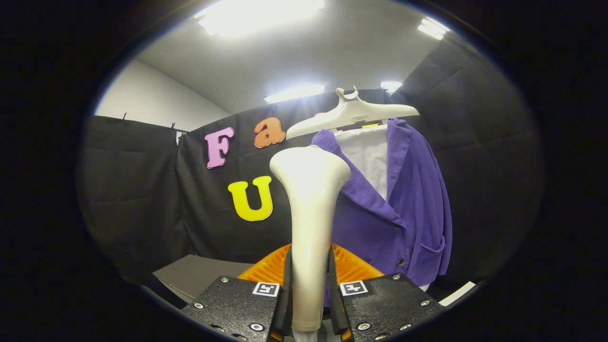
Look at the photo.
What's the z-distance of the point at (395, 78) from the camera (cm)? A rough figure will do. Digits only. 212
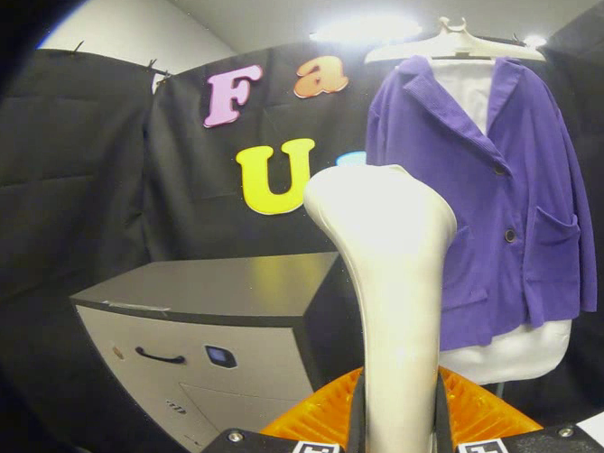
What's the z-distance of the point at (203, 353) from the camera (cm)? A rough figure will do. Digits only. 36
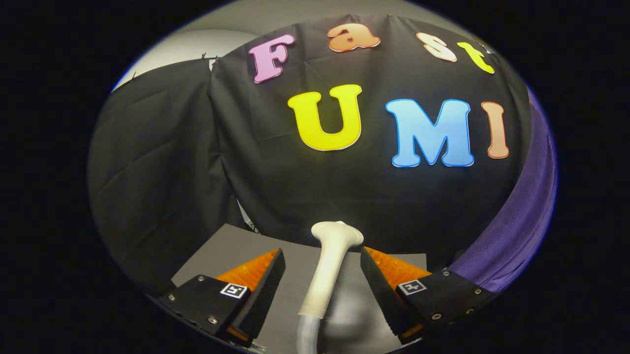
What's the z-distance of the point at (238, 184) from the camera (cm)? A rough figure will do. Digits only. 85
